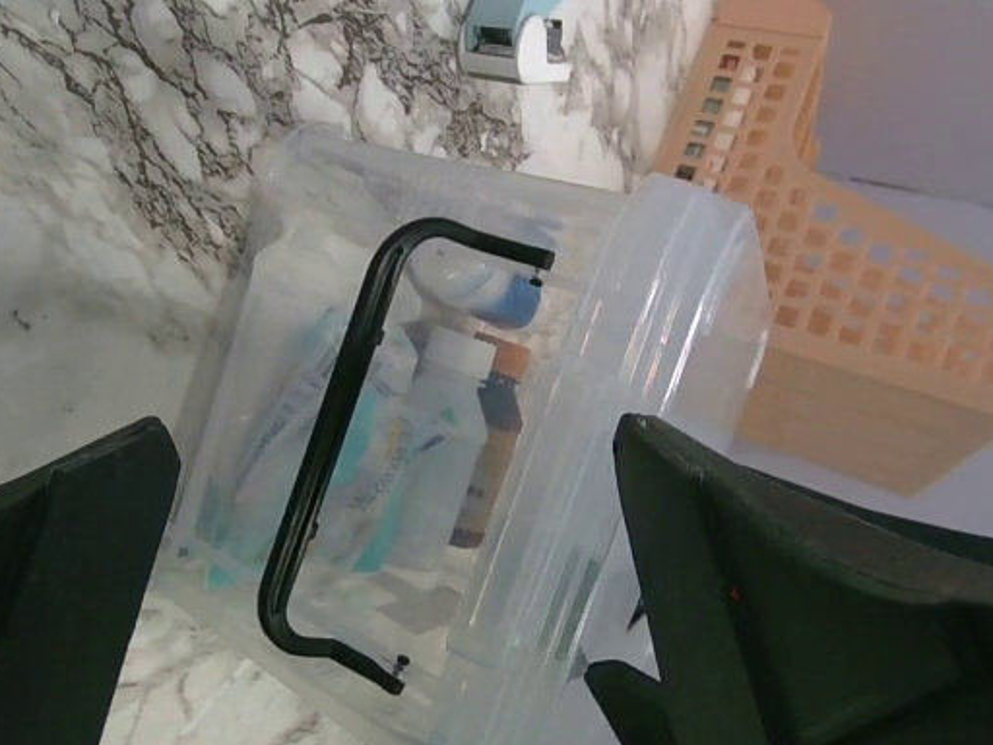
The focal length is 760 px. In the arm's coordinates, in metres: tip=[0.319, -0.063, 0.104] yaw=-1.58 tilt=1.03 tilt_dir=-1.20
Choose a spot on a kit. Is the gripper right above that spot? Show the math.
Kit: pixel (443, 443)
Going straight down, the gripper lands at: (94, 309)
Offset right in the picture: about 0.081 m
Offset up in the picture: about -0.075 m
Picture right, in the arm's axes = (cos(yaw), sin(yaw)) = (cos(-1.58), sin(-1.58)) = (-0.009, -1.000)
Picture up, in the arm's axes = (-sin(yaw), cos(yaw)) = (1.000, -0.009)
Move = offset right * picture right + offset up * picture up = 0.081 * (-0.009, -1.000) + (-0.075) * (1.000, -0.009) = (-0.076, -0.080) m
Goal = tip + move = (0.319, -0.063) + (-0.076, -0.080) = (0.243, -0.143) m
Length of the move = sqrt((-0.076)^2 + (-0.080)^2) = 0.110 m
Lined up (within 0.02 m)? 0.110 >= 0.02, so no
